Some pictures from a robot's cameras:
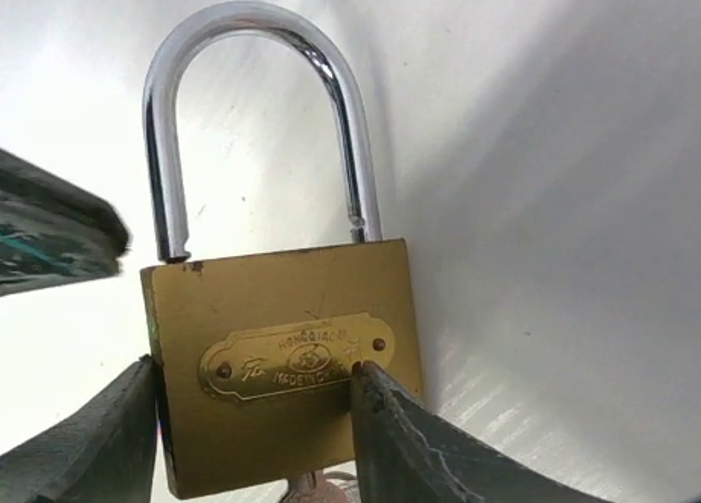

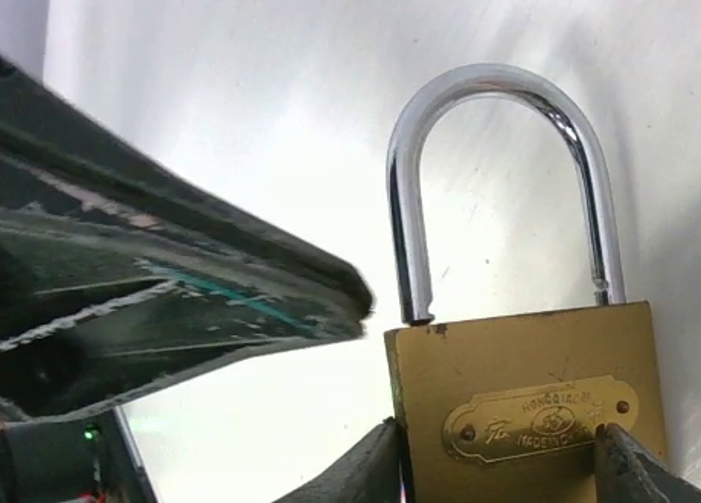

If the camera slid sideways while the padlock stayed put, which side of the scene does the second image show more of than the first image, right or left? Left.
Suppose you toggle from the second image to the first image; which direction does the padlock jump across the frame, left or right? Left.
